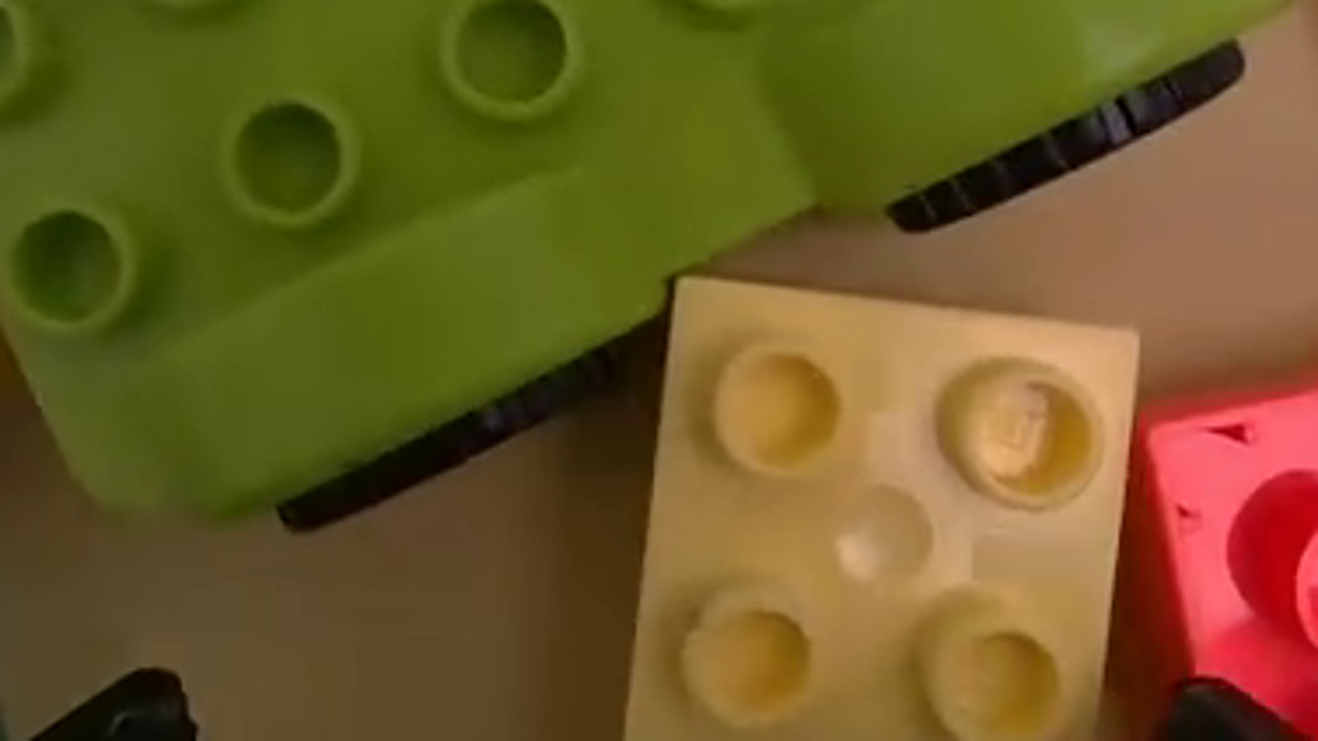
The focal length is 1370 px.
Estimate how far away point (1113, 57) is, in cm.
8.2
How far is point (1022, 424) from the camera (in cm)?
9.3
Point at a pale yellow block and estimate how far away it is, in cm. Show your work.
Position in the image: (889, 480)
Endpoints: (645, 575), (1107, 631)
Size in the image = sqrt((1107 - 645)^2 + (631 - 575)^2) = 465 px
Actual size ≈ 3.2 cm
Depth = focal length * actual size / size in the image = 1370 * 3.2 / 465 = 9.4 cm
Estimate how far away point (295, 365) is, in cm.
8.2
